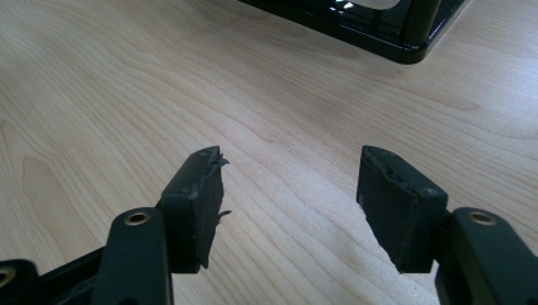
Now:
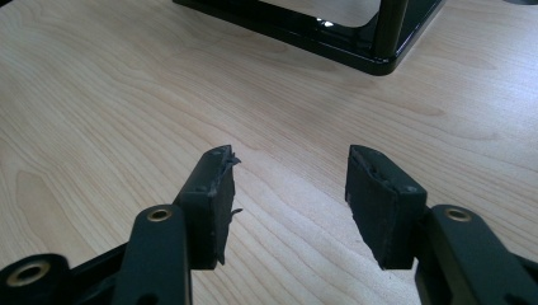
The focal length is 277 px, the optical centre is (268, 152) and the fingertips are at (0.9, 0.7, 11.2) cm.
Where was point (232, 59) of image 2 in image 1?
[247, 42]
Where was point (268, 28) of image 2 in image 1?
[285, 9]
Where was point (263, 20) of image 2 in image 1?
[280, 1]
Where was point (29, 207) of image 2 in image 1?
[36, 195]
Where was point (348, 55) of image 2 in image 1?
[374, 41]
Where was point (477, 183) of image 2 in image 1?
[516, 187]
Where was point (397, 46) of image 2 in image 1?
[430, 31]
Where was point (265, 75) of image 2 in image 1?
[282, 61]
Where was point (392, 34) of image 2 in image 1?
[425, 19]
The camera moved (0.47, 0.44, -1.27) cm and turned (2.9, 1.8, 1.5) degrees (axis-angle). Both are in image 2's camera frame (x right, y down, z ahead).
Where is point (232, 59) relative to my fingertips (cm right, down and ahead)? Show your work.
Same point in image 1: (247, 42)
Lens distortion: small
Without the rotation = (247, 42) rotated by (-2.9, -1.8, -1.5) degrees = (236, 58)
Disparity in x = 236 - 232 = 4 px, too small to triangulate
Depth by eye: about 25.1 cm
Right of the camera = (x - centre x) * depth / focal length = (232 - 268) * 25.1 / 277 = -3.3 cm
Down from the camera = (y - centre y) * depth / focal length = (59 - 152) * 25.1 / 277 = -8.4 cm
Offset = (right, down, depth) - fingertips = (-3.3, -8.4, 25.1) - (0.9, 0.7, 11.2) = (-4.2, -9.1, 13.9) cm
Between the fingers? no
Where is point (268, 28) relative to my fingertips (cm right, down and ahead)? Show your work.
Same point in image 1: (285, 9)
Lens distortion: small
Without the rotation = (285, 9) rotated by (-2.9, -1.8, -1.5) degrees = (273, 26)
Disparity in x = 273 - 268 = 5 px, too small to triangulate
Depth by eye: about 25.3 cm
Right of the camera = (x - centre x) * depth / focal length = (268 - 268) * 25.3 / 277 = 0.0 cm
Down from the camera = (y - centre y) * depth / focal length = (28 - 152) * 25.3 / 277 = -11.3 cm
Offset = (right, down, depth) - fingertips = (0.0, -11.3, 25.3) - (0.9, 0.7, 11.2) = (-0.9, -12.0, 14.1) cm
Between the fingers? no
